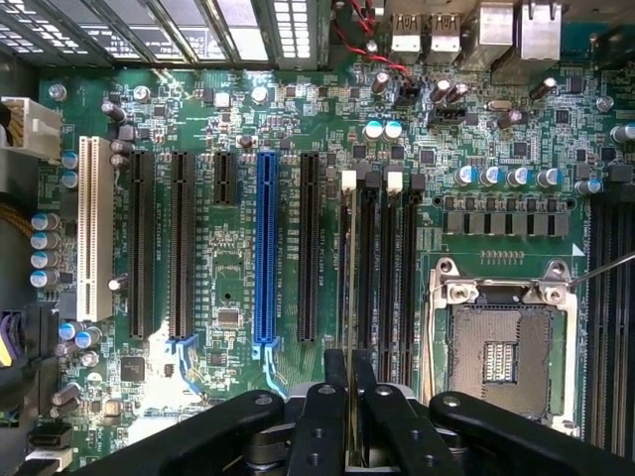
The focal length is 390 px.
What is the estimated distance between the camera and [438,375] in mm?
193

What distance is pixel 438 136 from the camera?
19.3cm

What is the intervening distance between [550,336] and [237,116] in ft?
0.623

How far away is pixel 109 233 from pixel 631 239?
0.257 meters

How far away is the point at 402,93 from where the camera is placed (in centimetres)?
18.0

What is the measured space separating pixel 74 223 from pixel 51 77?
74 mm

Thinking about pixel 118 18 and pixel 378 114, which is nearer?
pixel 118 18

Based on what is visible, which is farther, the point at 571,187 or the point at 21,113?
the point at 571,187

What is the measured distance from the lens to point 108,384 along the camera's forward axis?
19.5cm

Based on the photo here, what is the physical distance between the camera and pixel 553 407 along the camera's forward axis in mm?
193

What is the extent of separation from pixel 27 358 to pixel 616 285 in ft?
0.875

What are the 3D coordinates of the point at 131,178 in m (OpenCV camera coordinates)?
(-0.088, -0.030, 0.184)

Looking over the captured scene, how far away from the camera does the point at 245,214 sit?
19.4 cm

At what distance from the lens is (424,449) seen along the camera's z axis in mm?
80

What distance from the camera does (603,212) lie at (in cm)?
19.1

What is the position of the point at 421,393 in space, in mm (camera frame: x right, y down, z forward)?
(52, 75, 192)

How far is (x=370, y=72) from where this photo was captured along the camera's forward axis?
193mm

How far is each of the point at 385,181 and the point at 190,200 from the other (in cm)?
9.5

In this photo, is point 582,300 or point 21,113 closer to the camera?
point 21,113

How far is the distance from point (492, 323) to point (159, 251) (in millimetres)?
169

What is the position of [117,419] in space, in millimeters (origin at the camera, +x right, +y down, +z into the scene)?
(-100, 89, 194)
